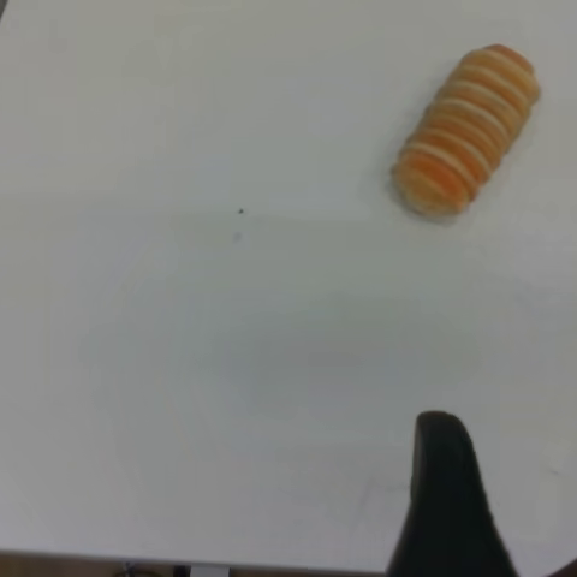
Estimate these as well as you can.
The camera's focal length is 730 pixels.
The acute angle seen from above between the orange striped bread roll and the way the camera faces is 35°.
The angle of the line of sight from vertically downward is 28°.
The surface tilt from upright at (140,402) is 90°.
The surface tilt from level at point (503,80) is 15°.
